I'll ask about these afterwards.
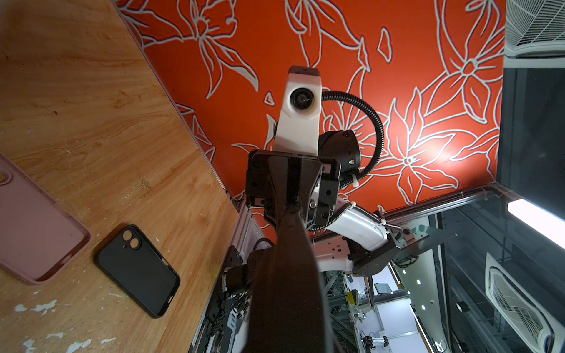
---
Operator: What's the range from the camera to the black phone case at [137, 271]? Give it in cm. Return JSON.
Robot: {"answer_cm": 33.1}
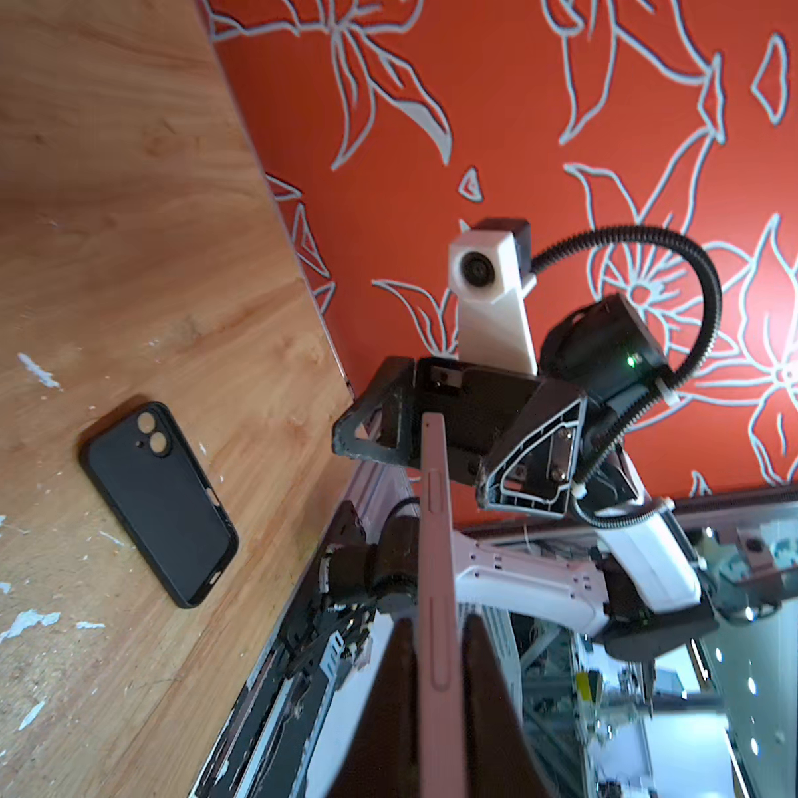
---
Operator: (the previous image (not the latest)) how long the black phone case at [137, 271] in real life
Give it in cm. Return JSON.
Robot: {"answer_cm": 15.0}
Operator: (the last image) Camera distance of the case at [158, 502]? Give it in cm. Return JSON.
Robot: {"answer_cm": 35.0}
